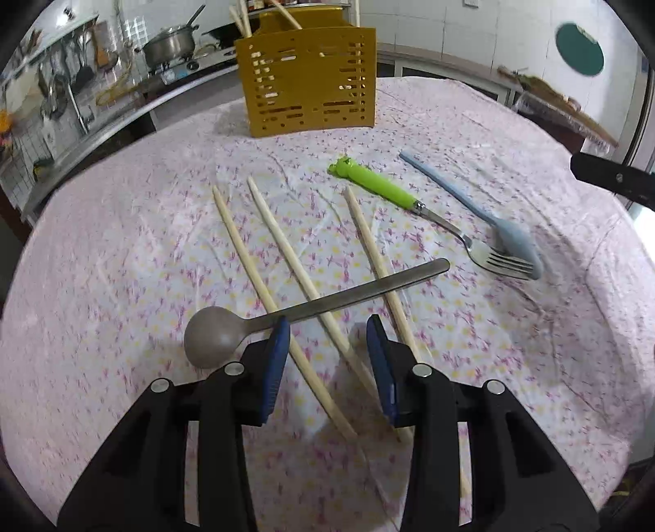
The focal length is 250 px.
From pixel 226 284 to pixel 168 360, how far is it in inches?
2.46

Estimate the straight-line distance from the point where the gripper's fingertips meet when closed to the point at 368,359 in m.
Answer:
0.03

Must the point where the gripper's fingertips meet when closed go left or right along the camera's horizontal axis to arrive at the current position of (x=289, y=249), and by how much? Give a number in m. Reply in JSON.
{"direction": "left", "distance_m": 0.024}

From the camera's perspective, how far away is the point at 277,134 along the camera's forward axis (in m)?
0.28

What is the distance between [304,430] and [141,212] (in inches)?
9.44

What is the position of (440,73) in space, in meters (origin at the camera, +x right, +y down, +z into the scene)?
(0.490, -0.812, 0.788)

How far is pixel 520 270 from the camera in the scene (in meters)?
0.15

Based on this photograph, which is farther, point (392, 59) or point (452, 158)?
point (392, 59)

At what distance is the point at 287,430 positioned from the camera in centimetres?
10.0

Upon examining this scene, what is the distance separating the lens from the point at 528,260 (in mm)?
146

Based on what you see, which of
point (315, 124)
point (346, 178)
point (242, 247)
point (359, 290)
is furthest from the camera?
point (315, 124)

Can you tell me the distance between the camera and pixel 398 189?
18.9cm

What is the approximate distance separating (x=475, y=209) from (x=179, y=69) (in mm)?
1118

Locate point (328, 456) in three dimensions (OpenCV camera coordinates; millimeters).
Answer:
(1, 91, 92)

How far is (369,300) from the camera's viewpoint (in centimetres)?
14.1

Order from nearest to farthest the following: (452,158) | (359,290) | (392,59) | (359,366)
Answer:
(359,366), (359,290), (452,158), (392,59)

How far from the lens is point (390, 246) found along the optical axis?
0.539 ft

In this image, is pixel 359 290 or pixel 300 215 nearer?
pixel 359 290

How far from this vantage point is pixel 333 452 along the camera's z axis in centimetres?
9.3

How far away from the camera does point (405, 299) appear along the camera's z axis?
0.14 m

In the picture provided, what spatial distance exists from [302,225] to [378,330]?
0.329 feet

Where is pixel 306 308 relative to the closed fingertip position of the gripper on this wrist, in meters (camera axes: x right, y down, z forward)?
(-0.011, -0.009, 0.007)

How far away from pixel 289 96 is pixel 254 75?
48 mm

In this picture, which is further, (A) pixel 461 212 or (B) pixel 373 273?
(A) pixel 461 212

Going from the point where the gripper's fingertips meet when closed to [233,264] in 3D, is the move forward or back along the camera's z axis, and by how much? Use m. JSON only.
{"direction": "forward", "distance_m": 0.029}

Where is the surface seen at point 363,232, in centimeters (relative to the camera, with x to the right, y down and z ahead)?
(2.5, -2.0, 17.1)

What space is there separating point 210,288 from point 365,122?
25.9cm
